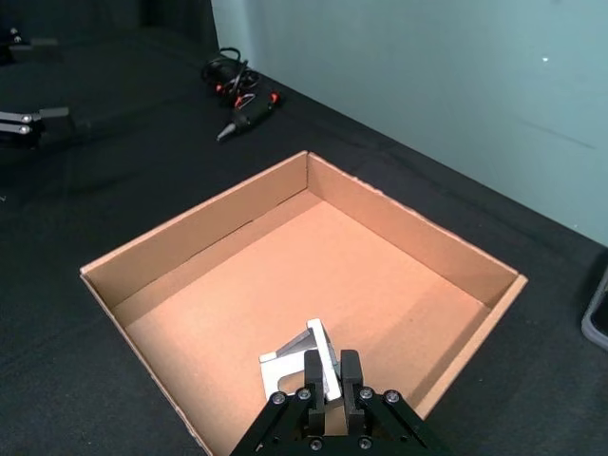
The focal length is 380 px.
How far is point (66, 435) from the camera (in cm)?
20.1
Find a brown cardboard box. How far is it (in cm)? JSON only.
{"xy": [300, 244], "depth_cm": 30.5}
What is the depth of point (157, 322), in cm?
25.1
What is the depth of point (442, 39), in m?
0.605
